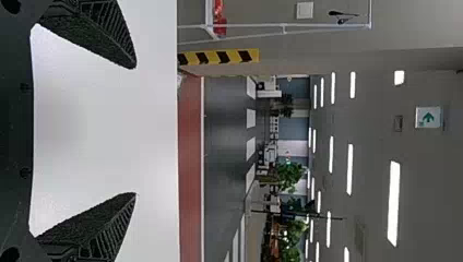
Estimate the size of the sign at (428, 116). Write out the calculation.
Actual span: about 22.1 cm
Edges: (428, 107), (428, 128)
Apparent span = 128 - 107 = 21 px
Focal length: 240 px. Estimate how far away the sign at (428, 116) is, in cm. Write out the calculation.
Distance from the camera = focal length * actual span / apparent span = 240 * 22.1 / 21 = 252.6 cm
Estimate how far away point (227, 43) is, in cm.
197.5
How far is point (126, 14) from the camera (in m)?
0.319
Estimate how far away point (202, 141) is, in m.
3.193
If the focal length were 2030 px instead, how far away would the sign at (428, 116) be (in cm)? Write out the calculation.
Distance from the camera = focal length * actual span / apparent span = 2030 * 22.1 / 21 = 2136.3 cm
